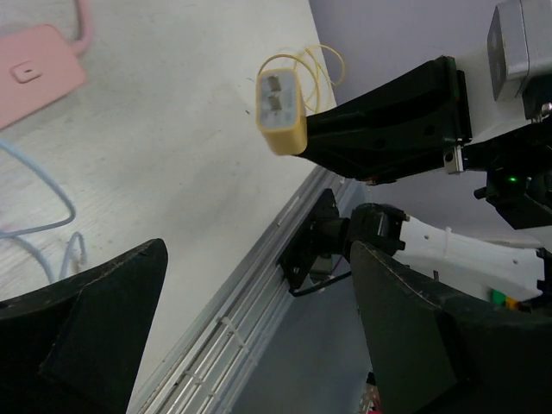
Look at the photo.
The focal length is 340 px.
gripper has to go right for the yellow plug seen at (280, 105)?
Yes.
In this image, is the pink power strip seen at (40, 69) less than 0.094 m from the tips of the fingers?
No.
By how much should the gripper move forward to bring its tips level with the yellow plug seen at (280, 105)? Measure in metres. Roughly is fine.
Around 0.09 m.
